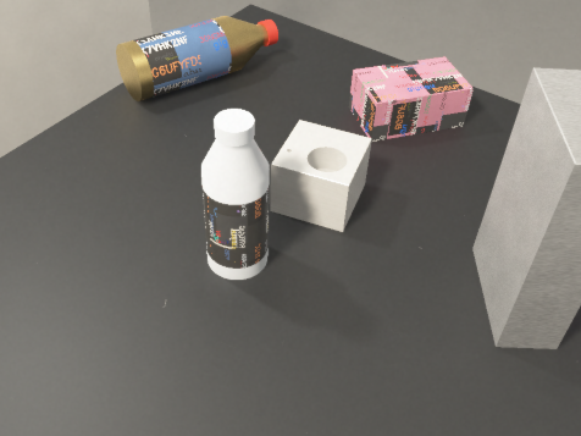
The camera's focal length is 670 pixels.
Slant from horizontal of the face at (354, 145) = 0 deg
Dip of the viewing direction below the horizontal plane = 44 deg
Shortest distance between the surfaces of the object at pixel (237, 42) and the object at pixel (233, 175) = 22.1 cm
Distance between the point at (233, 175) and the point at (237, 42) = 32.2 cm
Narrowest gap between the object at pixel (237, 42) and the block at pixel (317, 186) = 16.7 cm
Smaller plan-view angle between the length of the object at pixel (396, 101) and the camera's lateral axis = 18 deg
